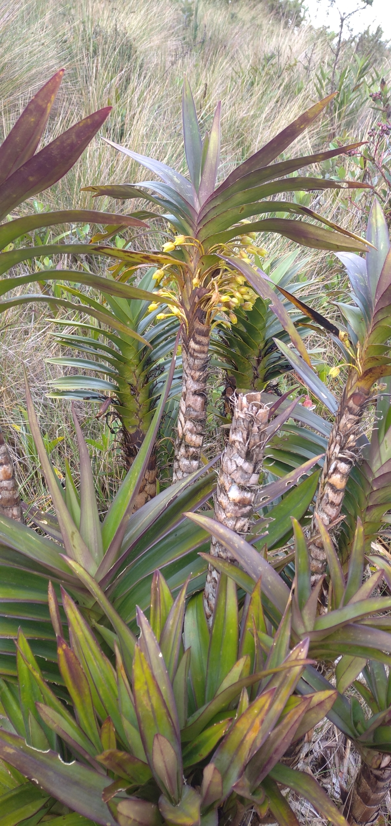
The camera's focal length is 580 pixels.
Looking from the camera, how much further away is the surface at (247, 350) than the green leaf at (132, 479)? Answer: 0.251 metres
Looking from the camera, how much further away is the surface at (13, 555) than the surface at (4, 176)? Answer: 0.122 metres
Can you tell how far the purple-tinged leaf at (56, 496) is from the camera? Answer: 0.588 metres
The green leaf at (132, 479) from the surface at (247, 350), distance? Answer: 0.337 metres
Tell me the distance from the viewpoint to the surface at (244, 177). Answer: 0.617 metres
